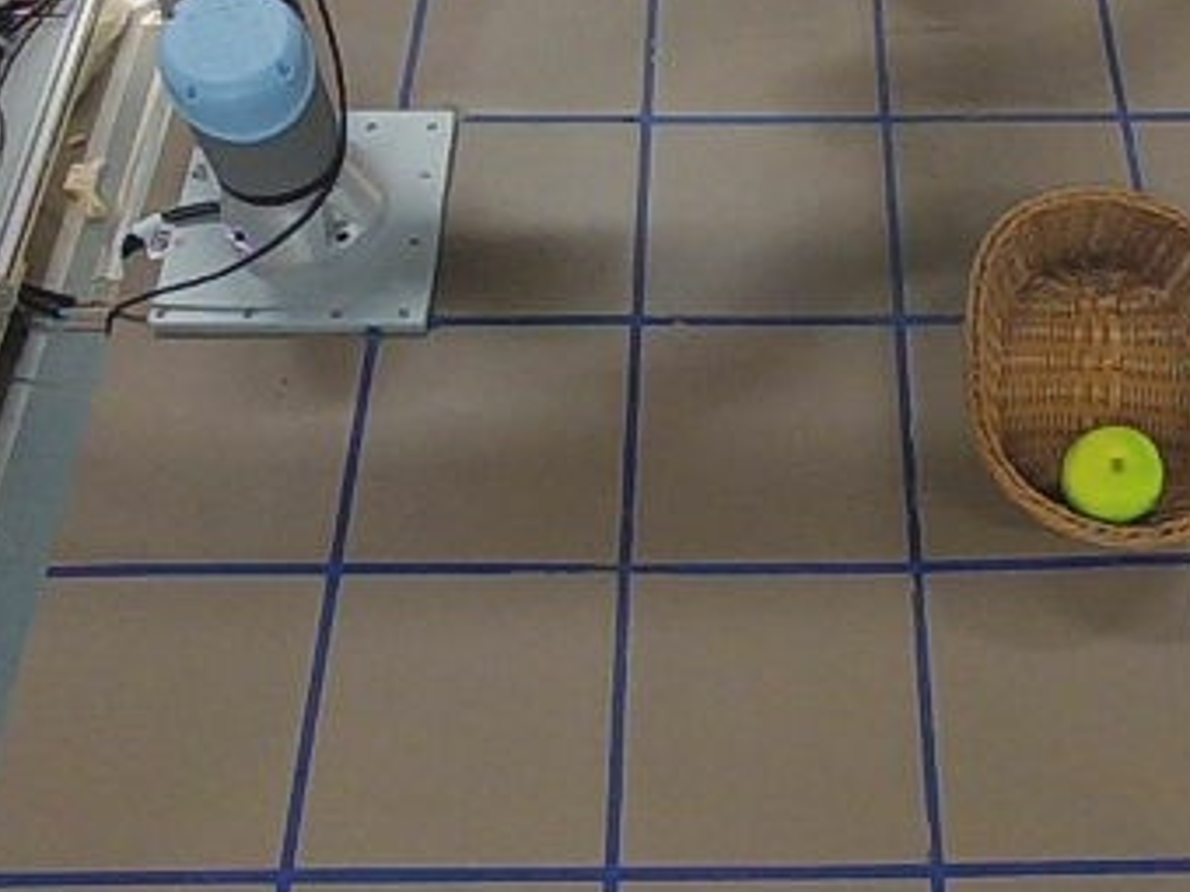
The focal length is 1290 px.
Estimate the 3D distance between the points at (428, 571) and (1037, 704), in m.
0.502
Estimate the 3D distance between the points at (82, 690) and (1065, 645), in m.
0.777
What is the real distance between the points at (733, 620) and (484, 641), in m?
0.200
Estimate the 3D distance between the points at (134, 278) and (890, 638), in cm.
77.2
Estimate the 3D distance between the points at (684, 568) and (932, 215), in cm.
42.7
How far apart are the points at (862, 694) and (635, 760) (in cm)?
18.3
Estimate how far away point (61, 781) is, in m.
0.980
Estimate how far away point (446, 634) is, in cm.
103.9
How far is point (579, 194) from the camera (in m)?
1.257
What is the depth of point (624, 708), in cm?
100.7
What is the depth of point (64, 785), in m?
0.979
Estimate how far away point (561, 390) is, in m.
1.149
